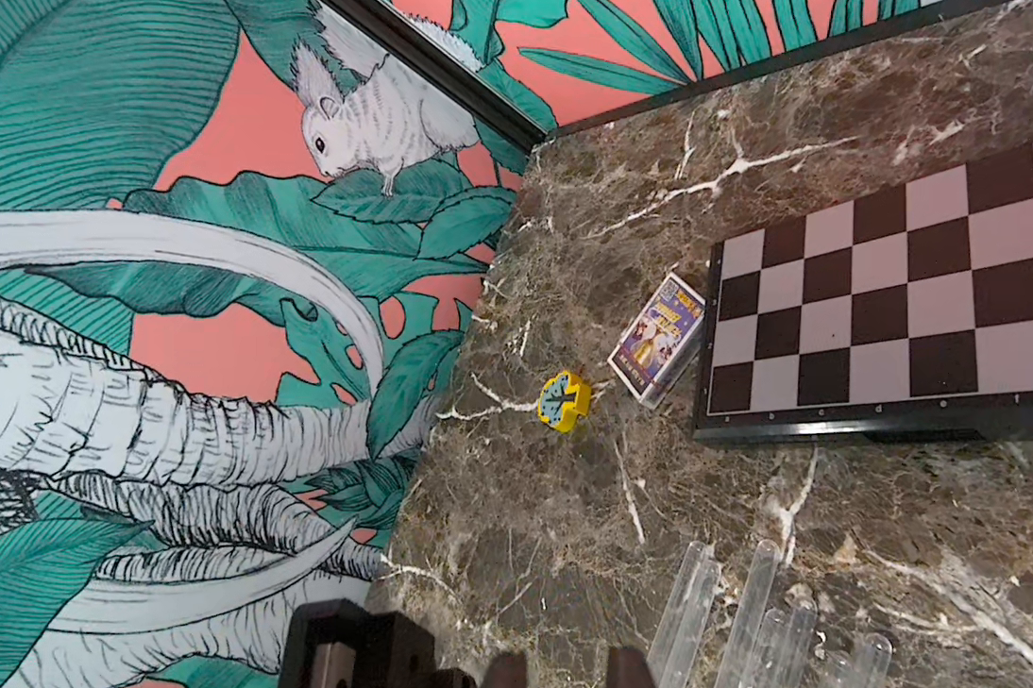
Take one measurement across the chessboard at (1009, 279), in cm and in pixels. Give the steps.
Physical size ≈ 14.5 cm
Endpoints: (1005, 152), (1014, 437)
Size in pixels = sqrt((1014 - 1005)^2 + (437 - 152)^2) = 285 px
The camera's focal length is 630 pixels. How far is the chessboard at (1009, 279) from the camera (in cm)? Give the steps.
Depth = focal length * physical size / size in pixels = 630 * 14.5 / 285 = 32.1 cm
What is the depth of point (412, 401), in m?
0.792
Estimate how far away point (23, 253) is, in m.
0.563
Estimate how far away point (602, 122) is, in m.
0.761
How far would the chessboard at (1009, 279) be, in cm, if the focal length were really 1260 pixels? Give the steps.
Depth = focal length * physical size / size in pixels = 1260 * 14.5 / 285 = 64.1 cm
